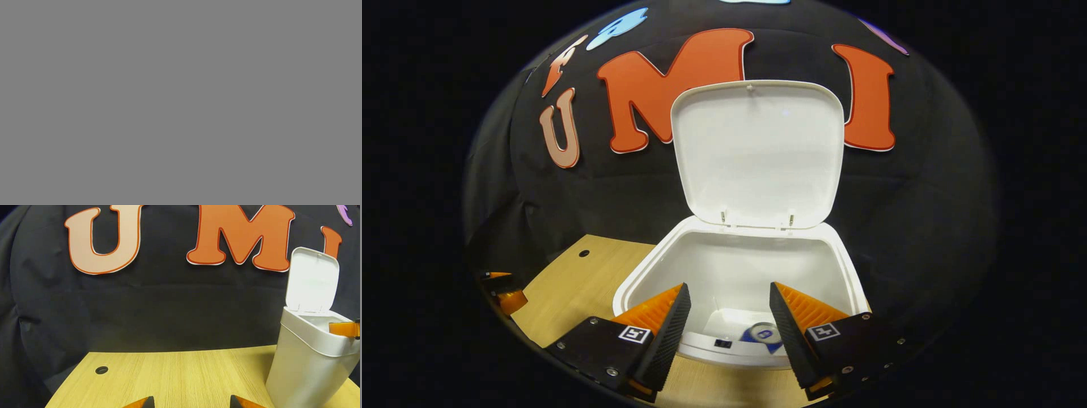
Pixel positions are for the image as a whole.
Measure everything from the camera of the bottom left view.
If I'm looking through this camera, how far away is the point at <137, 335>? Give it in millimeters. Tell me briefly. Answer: 546 millimetres from the camera.
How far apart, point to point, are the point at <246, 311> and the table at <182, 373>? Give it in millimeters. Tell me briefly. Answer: 327 millimetres or so.
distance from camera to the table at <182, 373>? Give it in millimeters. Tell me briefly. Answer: Depth: 467 millimetres.
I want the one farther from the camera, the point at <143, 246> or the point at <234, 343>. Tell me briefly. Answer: The point at <234, 343> is further away.
